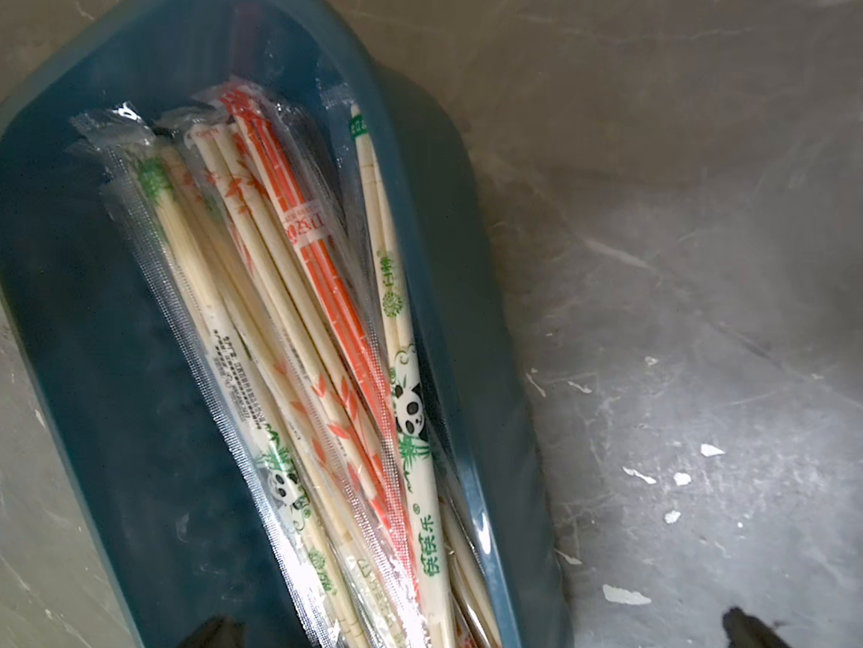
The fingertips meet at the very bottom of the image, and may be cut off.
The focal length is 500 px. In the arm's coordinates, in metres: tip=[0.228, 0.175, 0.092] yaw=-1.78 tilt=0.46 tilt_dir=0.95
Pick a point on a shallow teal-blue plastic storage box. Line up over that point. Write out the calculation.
Shallow teal-blue plastic storage box: at (169, 528)
Spot straight below the gripper: (506, 568)
Offset right in the image ~ -0.144 m
Offset up in the image ~ -0.042 m (measured in the arm's xy plane; from this camera angle, the point appears above the landing spot)
Image right, in the arm's axes = (cos(yaw), sin(yaw)) = (cos(-1.78), sin(-1.78)) = (-0.208, -0.978)
Image up, in the arm's axes = (-sin(yaw), cos(yaw)) = (0.978, -0.208)
Move = offset right * image right + offset up * image up = -0.144 * (-0.208, -0.978) + (-0.042) * (0.978, -0.208) = (-0.011, 0.150) m
New position = tip + move = (0.228, 0.175) + (-0.011, 0.150) = (0.217, 0.325) m
Length of the move = sqrt((-0.011)**2 + 0.150**2) = 0.150 m
Lined up before the move (within 0.02 m)? 0.150 >= 0.02, so no
